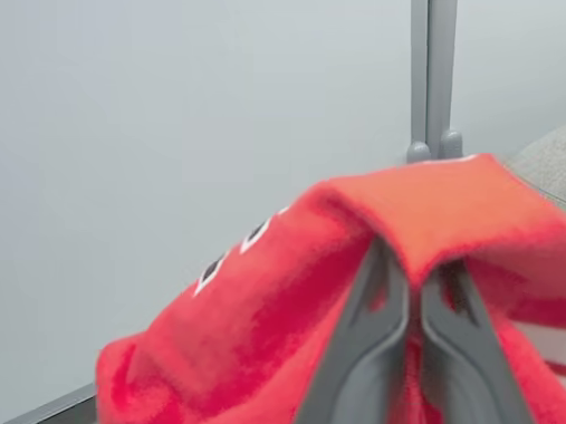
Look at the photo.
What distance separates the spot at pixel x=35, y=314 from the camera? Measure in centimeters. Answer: 61.5
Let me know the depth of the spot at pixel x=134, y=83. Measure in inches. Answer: 22.1
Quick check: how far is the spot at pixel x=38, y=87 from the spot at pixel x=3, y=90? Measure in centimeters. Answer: 2.6
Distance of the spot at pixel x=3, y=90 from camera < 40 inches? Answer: Yes
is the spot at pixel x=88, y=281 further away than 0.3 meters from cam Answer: Yes
